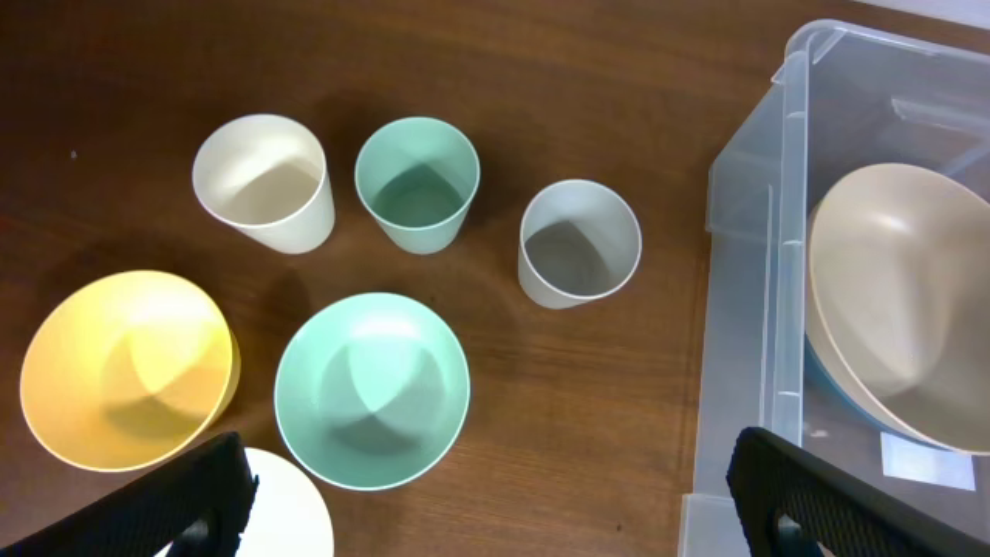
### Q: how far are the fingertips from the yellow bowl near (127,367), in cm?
35.5 centimeters

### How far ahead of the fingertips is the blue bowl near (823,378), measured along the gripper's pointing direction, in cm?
20.4 centimeters

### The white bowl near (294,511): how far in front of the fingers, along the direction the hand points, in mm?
148 millimeters

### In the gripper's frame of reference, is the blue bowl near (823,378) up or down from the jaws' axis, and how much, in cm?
down 13.7 centimeters

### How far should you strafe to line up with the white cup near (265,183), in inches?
left 6.6 inches

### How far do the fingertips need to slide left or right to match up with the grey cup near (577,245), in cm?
right 6.2 centimeters

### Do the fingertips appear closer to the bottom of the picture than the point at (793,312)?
yes

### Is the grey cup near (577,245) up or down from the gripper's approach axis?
down

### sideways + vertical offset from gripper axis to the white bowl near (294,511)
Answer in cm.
left 12.7 centimeters; down 19.8 centimeters

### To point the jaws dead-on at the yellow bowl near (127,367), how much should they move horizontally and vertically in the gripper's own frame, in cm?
left 25.4 centimeters; down 13.3 centimeters

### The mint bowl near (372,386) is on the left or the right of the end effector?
left

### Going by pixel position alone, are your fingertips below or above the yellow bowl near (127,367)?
below

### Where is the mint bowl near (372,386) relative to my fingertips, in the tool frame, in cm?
left 8.8 centimeters; down 15.1 centimeters; forward 21.5 centimeters

